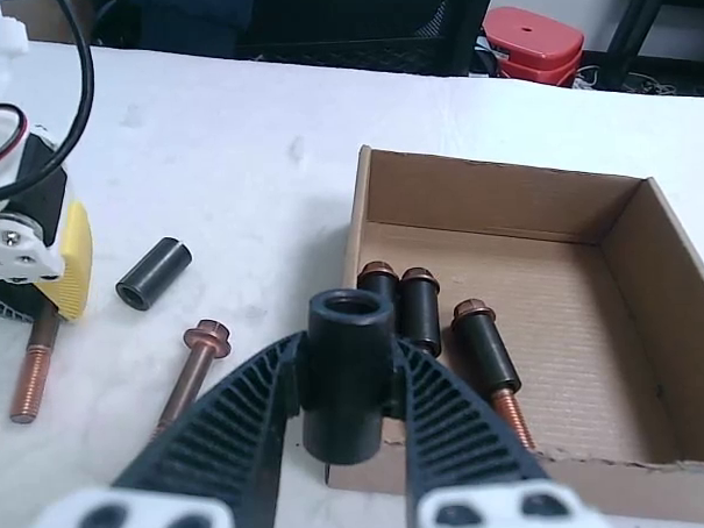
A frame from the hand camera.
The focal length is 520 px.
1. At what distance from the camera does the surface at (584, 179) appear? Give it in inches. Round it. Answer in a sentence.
The distance from the camera to the surface at (584, 179) is 12 inches.
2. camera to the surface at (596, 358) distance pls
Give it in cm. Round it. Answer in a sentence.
The surface at (596, 358) has a depth from the camera of 28 centimetres.
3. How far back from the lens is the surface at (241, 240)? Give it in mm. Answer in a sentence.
In this image, the depth of the surface at (241, 240) is roughly 316 millimetres.
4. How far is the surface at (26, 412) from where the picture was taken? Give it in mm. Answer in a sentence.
From where the picture was taken, the surface at (26, 412) is about 217 millimetres away.
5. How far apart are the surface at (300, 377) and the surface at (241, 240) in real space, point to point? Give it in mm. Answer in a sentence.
Measured point to point, the surface at (300, 377) and the surface at (241, 240) are 205 millimetres apart.
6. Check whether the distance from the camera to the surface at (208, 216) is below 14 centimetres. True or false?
False
